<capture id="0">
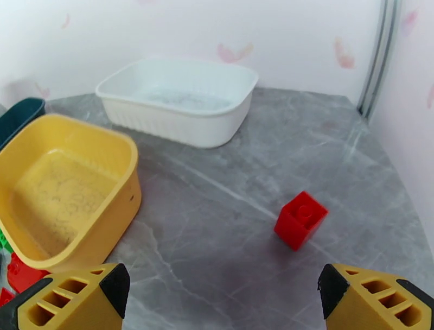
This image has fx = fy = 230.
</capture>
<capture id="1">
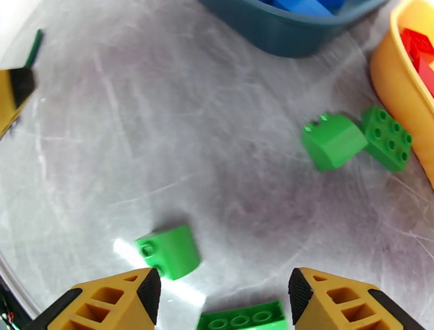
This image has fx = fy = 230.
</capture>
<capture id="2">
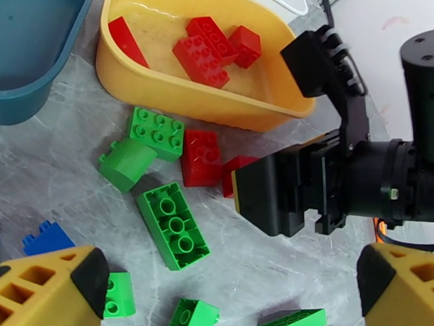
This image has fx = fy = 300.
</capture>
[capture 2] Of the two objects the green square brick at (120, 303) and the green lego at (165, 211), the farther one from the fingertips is the green lego.
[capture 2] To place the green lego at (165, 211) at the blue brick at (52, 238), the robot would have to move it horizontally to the left in the image.
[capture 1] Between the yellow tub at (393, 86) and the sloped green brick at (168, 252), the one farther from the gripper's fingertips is the yellow tub.
